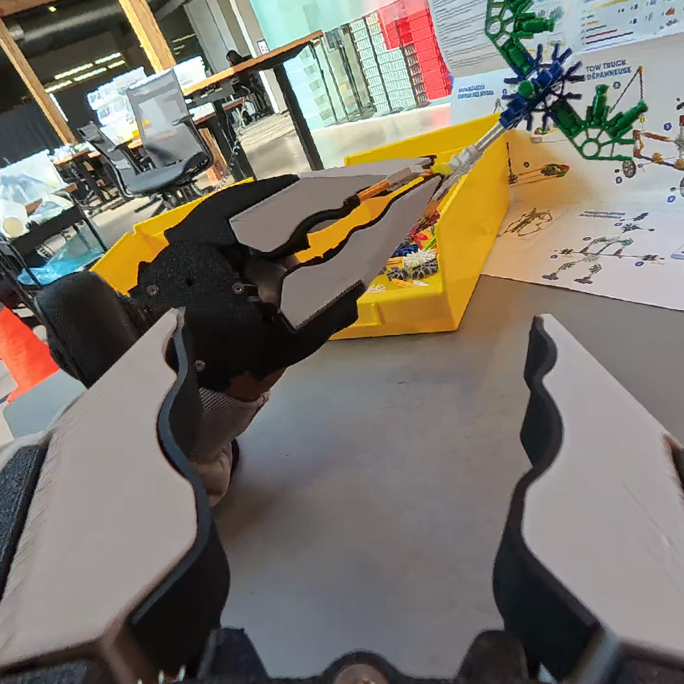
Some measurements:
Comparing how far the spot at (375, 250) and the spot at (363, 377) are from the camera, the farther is the spot at (363, 377).
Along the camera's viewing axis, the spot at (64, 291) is 18.0 cm out.
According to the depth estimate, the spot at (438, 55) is 487.8 cm from the camera.
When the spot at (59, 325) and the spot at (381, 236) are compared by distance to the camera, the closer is the spot at (59, 325).
